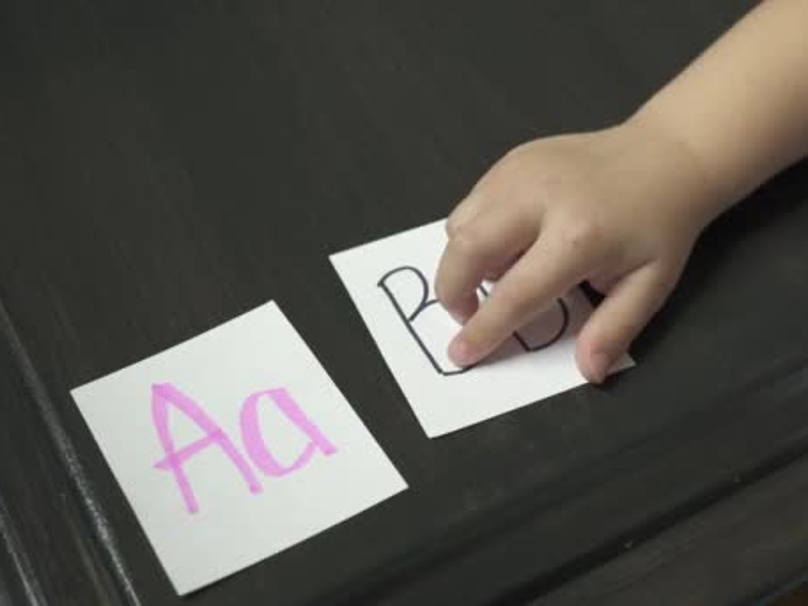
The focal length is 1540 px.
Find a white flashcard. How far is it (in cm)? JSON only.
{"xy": [234, 449], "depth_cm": 46.8}
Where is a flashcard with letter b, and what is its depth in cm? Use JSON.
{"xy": [431, 332], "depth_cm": 49.7}
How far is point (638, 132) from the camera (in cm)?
51.5
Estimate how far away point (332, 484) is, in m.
0.461
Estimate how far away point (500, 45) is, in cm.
57.5
